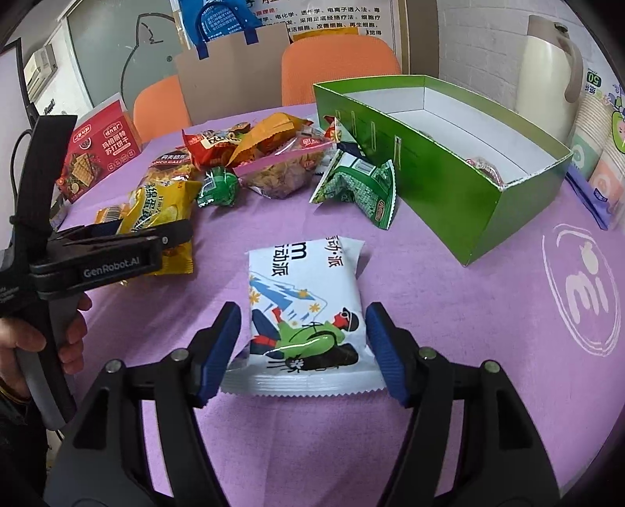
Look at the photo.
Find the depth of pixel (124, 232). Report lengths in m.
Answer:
The depth is 0.163 meters.
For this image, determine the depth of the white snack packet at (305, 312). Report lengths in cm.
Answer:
It's about 10.9 centimeters away.
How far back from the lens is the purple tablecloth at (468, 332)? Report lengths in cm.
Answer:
Its depth is about 11.2 centimeters.
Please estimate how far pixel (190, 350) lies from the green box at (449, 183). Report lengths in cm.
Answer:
Roughly 16.4 centimeters.
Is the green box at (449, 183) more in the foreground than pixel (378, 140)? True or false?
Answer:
True.
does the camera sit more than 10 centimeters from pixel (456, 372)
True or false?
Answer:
False.
